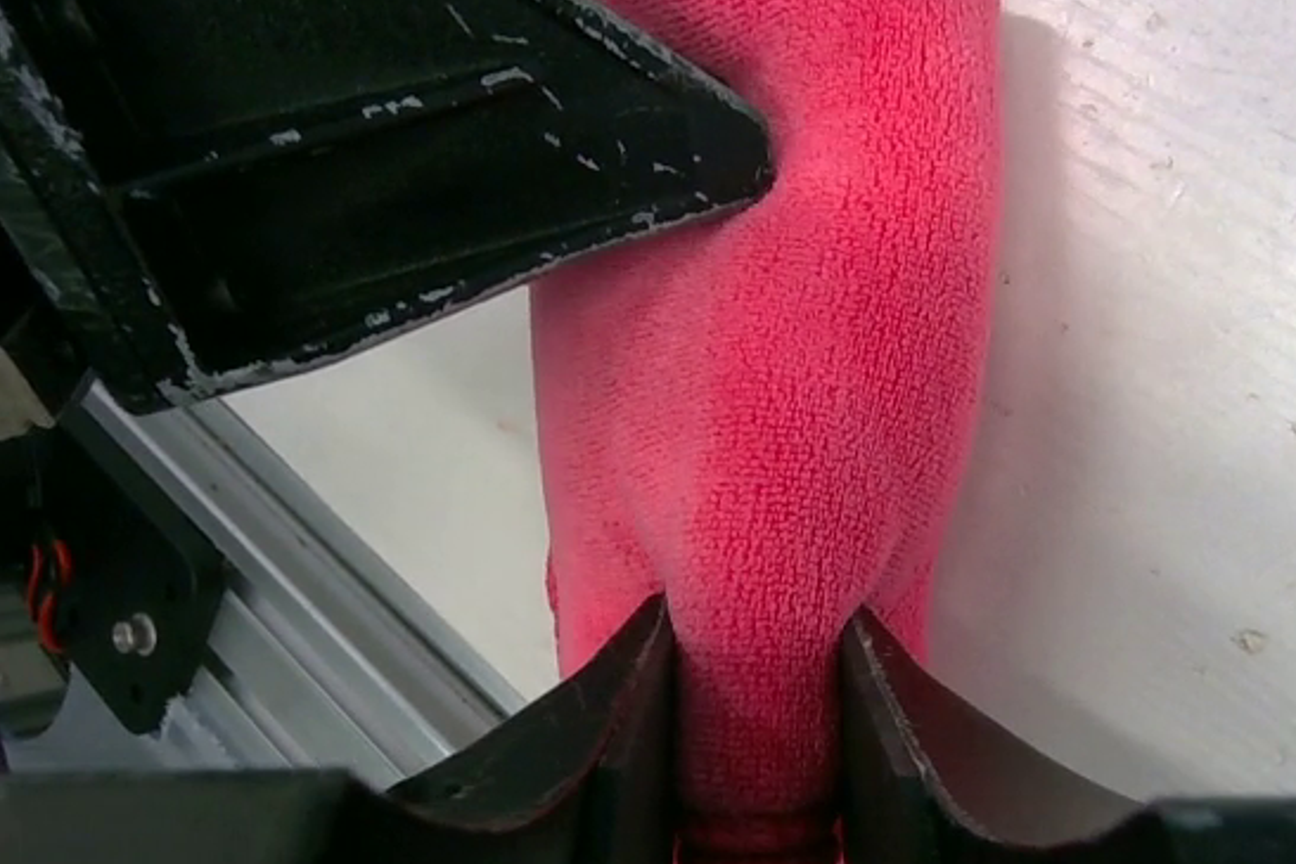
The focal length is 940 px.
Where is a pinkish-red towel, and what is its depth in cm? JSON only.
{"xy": [761, 375], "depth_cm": 12.7}
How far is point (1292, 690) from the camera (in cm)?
15.4
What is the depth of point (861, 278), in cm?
13.0
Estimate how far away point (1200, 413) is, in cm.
15.7
